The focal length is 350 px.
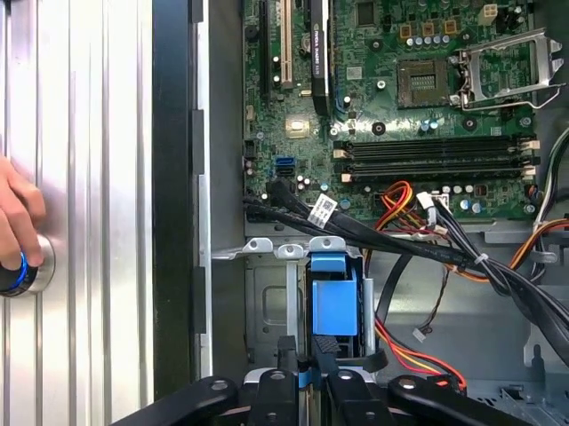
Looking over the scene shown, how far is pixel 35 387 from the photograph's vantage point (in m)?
0.370

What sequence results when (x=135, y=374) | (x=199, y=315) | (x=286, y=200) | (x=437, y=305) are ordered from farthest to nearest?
(x=135, y=374) → (x=437, y=305) → (x=286, y=200) → (x=199, y=315)

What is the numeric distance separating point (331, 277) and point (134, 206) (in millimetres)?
259

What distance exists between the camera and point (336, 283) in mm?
170

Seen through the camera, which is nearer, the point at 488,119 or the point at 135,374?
the point at 488,119

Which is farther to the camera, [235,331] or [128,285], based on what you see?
[128,285]

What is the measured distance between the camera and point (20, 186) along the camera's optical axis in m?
0.355

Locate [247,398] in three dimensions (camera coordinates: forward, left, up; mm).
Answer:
(107, 11, -55)

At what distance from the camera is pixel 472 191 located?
289 millimetres

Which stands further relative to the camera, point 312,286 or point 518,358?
point 518,358

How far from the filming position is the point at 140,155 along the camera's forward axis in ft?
1.182

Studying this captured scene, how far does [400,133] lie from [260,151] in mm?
124

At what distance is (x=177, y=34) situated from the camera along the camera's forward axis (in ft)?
0.554

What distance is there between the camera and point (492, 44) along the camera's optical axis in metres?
0.282

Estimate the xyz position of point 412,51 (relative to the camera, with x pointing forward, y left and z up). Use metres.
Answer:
(0.305, -0.113, 0.144)

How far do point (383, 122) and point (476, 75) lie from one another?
3.22 inches

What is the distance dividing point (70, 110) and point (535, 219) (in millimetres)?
456

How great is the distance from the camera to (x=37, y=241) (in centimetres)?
34.6

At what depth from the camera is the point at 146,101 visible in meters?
0.360

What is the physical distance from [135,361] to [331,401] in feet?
1.033

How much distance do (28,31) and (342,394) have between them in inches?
19.03

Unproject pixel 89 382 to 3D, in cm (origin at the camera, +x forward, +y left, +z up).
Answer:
(36.1, 20.0, -17.2)

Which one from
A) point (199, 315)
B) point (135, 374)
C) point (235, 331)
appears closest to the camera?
point (199, 315)
